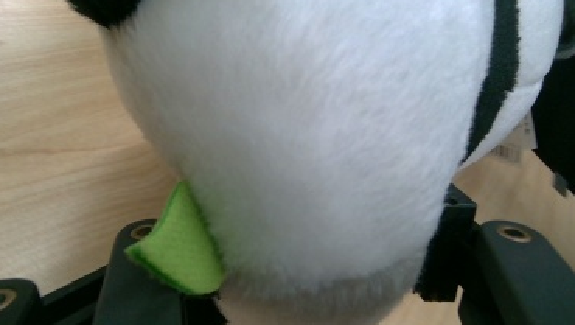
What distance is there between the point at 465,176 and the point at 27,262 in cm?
34.1

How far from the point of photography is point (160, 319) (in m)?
0.05

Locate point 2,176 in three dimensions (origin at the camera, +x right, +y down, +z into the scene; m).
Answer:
(-0.111, 0.005, 0.124)

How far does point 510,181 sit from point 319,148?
407 mm

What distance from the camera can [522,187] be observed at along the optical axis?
1.283 ft

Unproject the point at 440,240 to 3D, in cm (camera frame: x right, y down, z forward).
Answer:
(3.6, 1.8, 8.0)

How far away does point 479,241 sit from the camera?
73 mm

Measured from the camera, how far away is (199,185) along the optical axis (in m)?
0.06

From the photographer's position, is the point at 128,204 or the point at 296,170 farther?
the point at 128,204

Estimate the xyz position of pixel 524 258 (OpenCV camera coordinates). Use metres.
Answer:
(0.044, 0.018, 0.064)

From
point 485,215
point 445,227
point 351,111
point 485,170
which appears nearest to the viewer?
point 351,111

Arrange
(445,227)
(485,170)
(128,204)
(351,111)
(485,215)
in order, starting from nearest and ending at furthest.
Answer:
(351,111)
(445,227)
(128,204)
(485,215)
(485,170)

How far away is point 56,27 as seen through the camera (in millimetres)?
173

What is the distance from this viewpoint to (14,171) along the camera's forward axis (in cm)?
12.7

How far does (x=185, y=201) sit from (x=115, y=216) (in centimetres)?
9.7

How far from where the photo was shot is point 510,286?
5.7cm

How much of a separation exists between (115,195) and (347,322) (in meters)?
0.12

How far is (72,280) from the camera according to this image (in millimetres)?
119

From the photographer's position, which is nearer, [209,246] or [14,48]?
[209,246]

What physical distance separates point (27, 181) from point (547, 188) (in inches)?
20.45

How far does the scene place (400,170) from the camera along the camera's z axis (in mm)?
57
